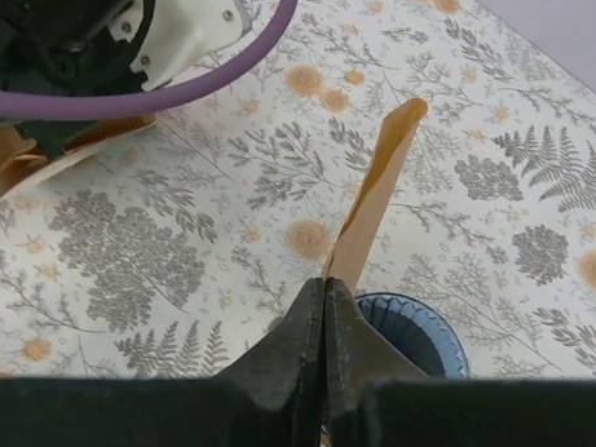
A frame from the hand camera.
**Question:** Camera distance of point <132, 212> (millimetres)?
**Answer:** It's about 485 millimetres away.

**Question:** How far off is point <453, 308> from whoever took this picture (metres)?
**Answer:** Approximately 0.460 metres.

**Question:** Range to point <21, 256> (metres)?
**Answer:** Depth: 0.465 metres.

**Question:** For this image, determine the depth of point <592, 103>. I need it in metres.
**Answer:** Somewhere near 0.554 metres.

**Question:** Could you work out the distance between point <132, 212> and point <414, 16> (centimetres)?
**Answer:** Estimated: 39.0 centimetres.

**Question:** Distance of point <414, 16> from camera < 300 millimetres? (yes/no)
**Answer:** no

